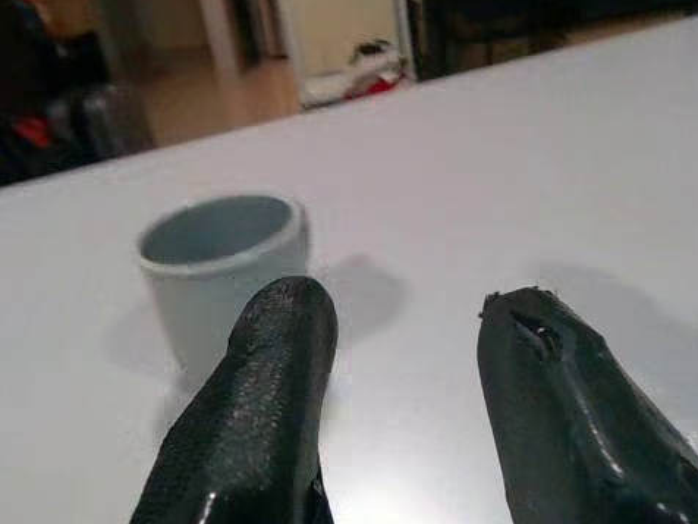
Of the two, point (530, 357) and point (289, 213), the one nearest the camera is point (530, 357).
Between point (371, 360) and point (527, 319), the more distant from the lens is point (371, 360).
Between point (305, 298) and point (151, 270), the lens is nearest to point (305, 298).
